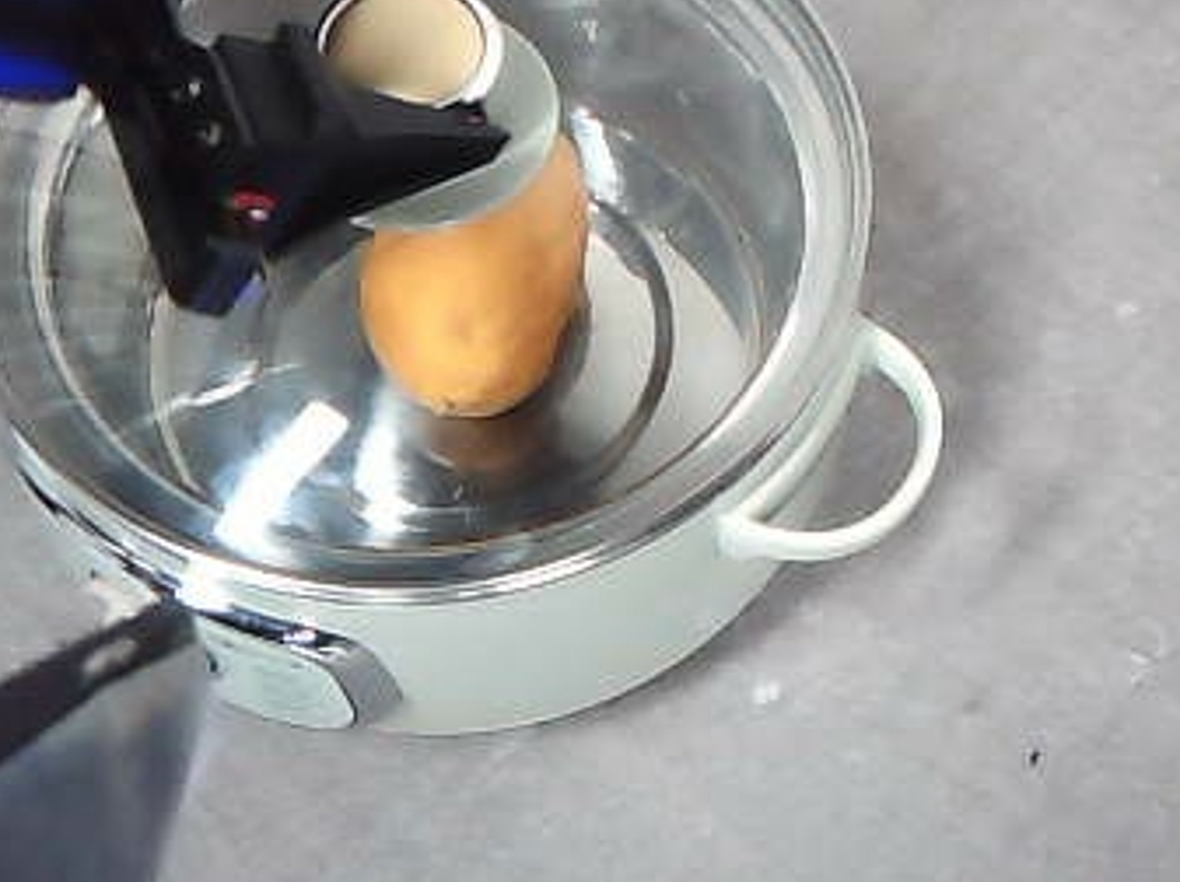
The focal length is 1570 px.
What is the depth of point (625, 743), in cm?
49.4
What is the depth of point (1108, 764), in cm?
49.8
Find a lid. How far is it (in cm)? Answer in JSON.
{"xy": [239, 439], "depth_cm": 48.0}
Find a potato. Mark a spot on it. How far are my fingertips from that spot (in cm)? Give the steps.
Where the fingertips would meet: at (737, 636), depth ≈ 13.4 cm
Potato: at (467, 302), depth ≈ 45.2 cm
Ahead = object depth - fingertip depth = 45.2 - 13.4 = 31.8 cm
Right of the fingertips ≈ -7.8 cm
Down from the fingertips ≈ -3.4 cm
Distance = √(ahead² + right² + down²) = √(31.8² + (-7.8)² + (-3.4)²) = 32.9 cm
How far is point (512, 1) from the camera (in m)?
0.49
